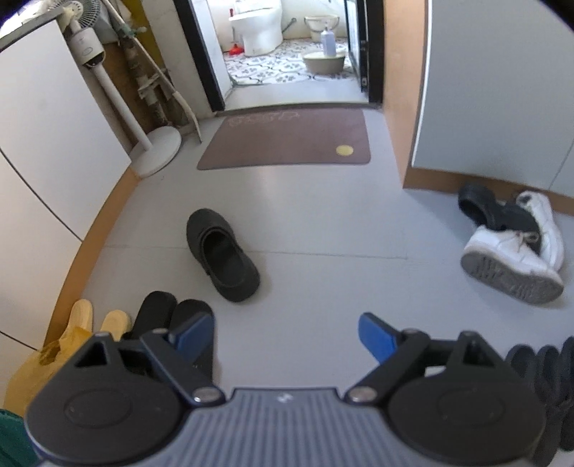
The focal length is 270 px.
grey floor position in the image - (323, 223)
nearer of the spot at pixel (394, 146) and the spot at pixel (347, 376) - the spot at pixel (347, 376)
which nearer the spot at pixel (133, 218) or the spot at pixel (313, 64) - the spot at pixel (133, 218)
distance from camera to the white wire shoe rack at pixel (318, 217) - not in this picture
